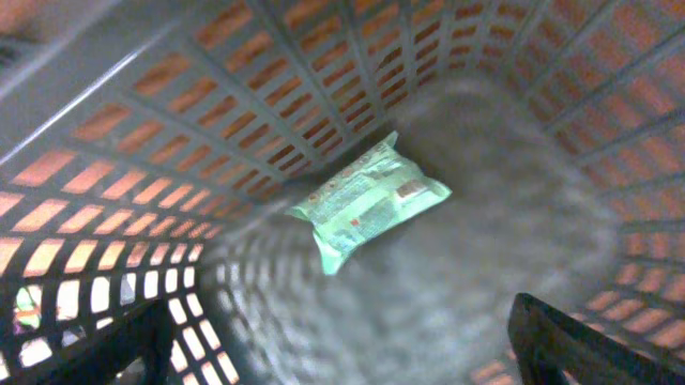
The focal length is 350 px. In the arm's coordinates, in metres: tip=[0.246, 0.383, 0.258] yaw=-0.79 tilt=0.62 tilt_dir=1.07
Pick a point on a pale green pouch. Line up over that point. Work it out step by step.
Pale green pouch: pixel (381, 190)
Going straight down, the gripper lands at: (394, 262)
Error right in the picture ≈ -0.008 m
Error up in the picture ≈ 0.063 m
Picture right, in the arm's axes = (cos(yaw), sin(yaw)) = (cos(-0.79), sin(-0.79)) = (0.704, -0.710)
Picture up, in the arm's axes = (-sin(yaw), cos(yaw)) = (0.710, 0.704)
Move = error right × picture right + error up × picture up = -0.008 × (0.704, -0.710) + 0.063 × (0.710, 0.704) = (0.039, 0.050) m
Goal = tip + move = (0.246, 0.383) + (0.039, 0.050) = (0.285, 0.433) m
Distance to move = √(0.039² + 0.050²) = 0.063 m
Lined up before the move (within 0.02 m)? 0.063 ≥ 0.02, so no
